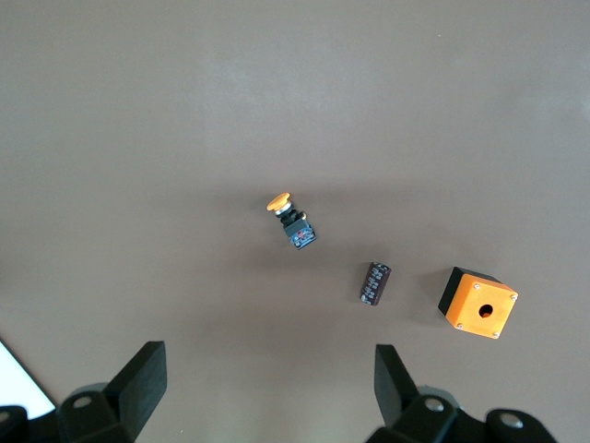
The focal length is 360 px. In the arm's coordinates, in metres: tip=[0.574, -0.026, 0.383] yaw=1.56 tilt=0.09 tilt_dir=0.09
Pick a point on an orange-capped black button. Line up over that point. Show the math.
Orange-capped black button: at (293, 222)
Going straight down, the gripper lands at: (284, 213)
Gap right in the picture: about 0.012 m
Gap up in the picture: about -0.014 m
Picture right, in the arm's axes = (cos(yaw), sin(yaw)) = (cos(1.56), sin(1.56)) = (0.011, 1.000)
Picture up, in the arm's axes = (-sin(yaw), cos(yaw)) = (-1.000, 0.011)
Move = gap right * picture right + gap up * picture up = 0.012 * (0.011, 1.000) + (-0.014) * (-1.000, 0.011) = (0.014, 0.012) m
Goal = tip + move = (0.574, -0.026) + (0.014, 0.012) = (0.588, -0.014) m
Length of the move = sqrt(0.014^2 + 0.012^2) = 0.018 m
Lined up before the move (within 0.02 m)? 0.018 < 0.02, so yes
